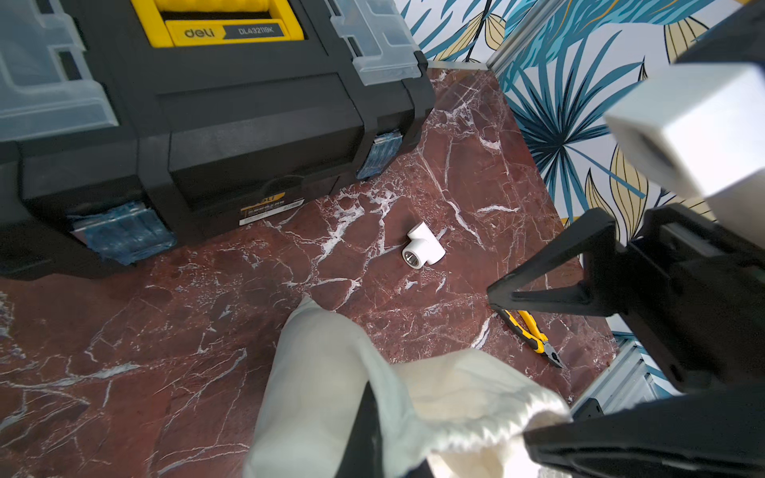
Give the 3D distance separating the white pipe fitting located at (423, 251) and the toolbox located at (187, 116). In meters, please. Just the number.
0.32
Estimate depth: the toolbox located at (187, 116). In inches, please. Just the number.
7
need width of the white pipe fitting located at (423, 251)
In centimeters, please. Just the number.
6
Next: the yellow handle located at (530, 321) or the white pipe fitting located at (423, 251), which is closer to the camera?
white pipe fitting
